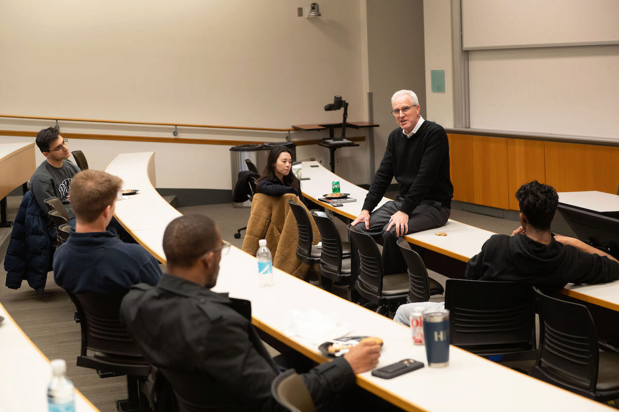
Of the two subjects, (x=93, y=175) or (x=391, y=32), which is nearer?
(x=93, y=175)

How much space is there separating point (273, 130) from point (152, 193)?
446 cm

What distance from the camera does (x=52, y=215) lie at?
4.80 metres

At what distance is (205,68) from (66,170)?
4.36 metres

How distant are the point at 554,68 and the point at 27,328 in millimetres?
6023

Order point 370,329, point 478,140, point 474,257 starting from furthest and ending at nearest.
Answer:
point 478,140 → point 474,257 → point 370,329

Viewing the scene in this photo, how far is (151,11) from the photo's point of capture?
958 centimetres

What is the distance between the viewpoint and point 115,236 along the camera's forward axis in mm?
2990

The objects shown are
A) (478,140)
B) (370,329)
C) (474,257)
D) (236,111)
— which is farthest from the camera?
(236,111)

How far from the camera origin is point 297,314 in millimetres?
2699

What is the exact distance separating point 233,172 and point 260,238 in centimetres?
489

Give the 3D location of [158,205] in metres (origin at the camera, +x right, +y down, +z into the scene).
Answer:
(-1.24, -0.01, 5.47)

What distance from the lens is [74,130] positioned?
9586 millimetres

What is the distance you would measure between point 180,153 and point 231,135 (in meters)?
0.82

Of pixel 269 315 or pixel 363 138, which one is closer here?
pixel 269 315

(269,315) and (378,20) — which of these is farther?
(378,20)

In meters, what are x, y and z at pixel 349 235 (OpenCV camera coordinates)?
(0.26, 0.19, 4.35)

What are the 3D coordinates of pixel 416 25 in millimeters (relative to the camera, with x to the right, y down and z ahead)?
(1686, -2862, 10570)

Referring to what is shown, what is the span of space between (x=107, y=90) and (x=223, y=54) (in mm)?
1760

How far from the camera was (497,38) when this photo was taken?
8.20 meters

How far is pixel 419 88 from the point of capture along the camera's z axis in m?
10.8

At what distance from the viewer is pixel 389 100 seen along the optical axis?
10570 millimetres

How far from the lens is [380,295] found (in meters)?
3.98
